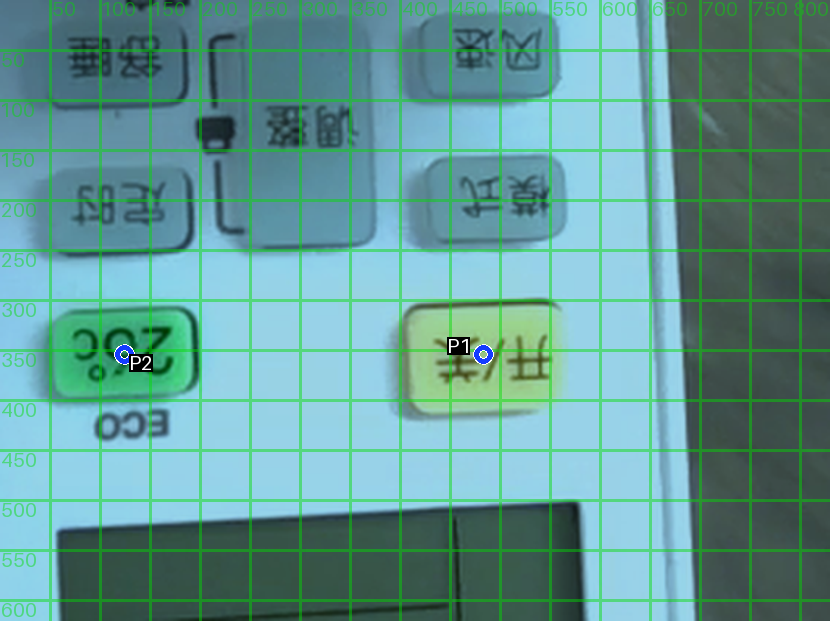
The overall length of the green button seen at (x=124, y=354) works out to one centimetre.
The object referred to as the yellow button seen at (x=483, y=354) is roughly one centimetre long.
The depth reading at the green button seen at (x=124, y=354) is eight centimetres.
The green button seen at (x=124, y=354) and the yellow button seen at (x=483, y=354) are three centimetres apart.
